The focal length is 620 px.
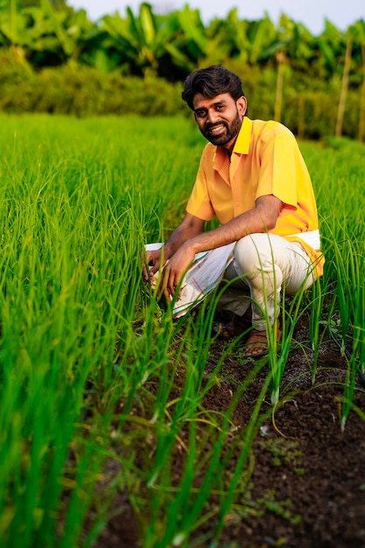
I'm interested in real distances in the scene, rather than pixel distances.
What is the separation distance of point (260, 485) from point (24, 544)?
0.70 m

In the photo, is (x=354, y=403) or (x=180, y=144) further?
(x=180, y=144)

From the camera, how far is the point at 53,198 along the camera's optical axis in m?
2.47

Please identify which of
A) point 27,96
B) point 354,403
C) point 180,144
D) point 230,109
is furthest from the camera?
point 27,96

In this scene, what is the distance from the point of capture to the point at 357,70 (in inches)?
505

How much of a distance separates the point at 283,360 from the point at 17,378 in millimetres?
935

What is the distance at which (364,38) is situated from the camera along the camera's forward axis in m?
10.3

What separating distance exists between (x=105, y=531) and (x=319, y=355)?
4.00 feet

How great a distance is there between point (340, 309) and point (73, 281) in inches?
37.8

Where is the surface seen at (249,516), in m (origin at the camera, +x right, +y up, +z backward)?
(0.15, -0.55, -1.42)

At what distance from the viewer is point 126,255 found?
1977 mm

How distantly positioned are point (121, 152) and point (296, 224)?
2.18 metres

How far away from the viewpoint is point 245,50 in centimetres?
1292

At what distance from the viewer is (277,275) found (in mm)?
2225

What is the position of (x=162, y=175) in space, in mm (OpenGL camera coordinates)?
(-113, 553, -3490)

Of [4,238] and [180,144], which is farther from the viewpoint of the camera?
[180,144]

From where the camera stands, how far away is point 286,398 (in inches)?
75.6

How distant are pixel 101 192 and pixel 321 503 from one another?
156 cm

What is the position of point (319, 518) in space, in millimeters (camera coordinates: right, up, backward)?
(311, -557, -1414)

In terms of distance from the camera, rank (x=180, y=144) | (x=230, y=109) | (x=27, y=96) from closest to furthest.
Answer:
(x=230, y=109) → (x=180, y=144) → (x=27, y=96)

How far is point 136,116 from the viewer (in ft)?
33.6

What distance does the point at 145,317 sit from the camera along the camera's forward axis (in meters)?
2.05

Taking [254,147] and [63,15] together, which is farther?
[63,15]
